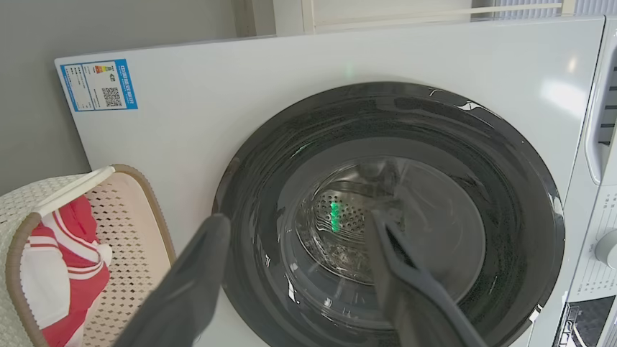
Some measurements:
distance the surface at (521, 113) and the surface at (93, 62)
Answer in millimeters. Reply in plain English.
From the surface at (521, 113) to the surface at (93, 62) it is 522 mm.
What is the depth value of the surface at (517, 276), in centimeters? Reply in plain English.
The surface at (517, 276) appears at a camera distance of 45.8 cm.
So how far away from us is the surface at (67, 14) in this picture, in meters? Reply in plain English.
From the lens, the surface at (67, 14) is about 0.501 m away.
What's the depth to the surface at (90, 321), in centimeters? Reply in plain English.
Seen from the camera, the surface at (90, 321) lies at a depth of 53.0 cm.
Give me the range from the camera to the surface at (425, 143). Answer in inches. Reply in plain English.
Looking through the camera, the surface at (425, 143) is about 16.1 in away.
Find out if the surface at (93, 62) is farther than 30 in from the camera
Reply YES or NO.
NO
